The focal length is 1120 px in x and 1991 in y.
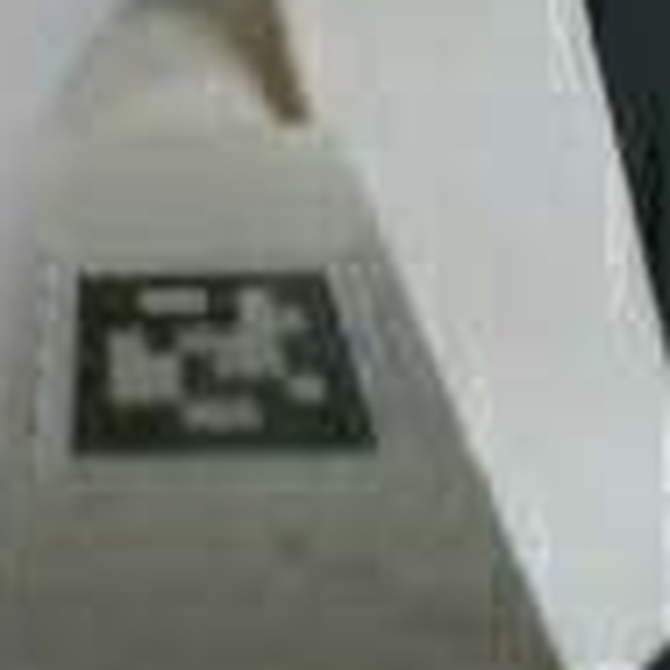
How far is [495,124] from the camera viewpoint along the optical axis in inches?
4.73

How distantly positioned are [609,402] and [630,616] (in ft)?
0.05

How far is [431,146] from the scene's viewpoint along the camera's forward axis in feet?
0.39

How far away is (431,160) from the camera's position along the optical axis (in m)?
0.12

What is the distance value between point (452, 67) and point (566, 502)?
31mm

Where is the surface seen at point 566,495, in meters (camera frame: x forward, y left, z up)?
(0.130, -0.025, -0.010)

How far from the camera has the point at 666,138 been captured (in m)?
0.16

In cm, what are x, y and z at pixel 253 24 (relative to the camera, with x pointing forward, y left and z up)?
(14.0, 1.0, 2.2)

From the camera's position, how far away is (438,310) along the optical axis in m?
0.12

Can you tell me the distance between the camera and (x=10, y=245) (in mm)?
138

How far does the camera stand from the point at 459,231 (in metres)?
0.12

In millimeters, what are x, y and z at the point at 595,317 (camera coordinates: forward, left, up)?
(126, -27, 1)

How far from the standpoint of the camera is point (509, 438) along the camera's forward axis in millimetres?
127

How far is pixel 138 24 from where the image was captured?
135 millimetres

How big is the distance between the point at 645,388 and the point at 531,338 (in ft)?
0.04
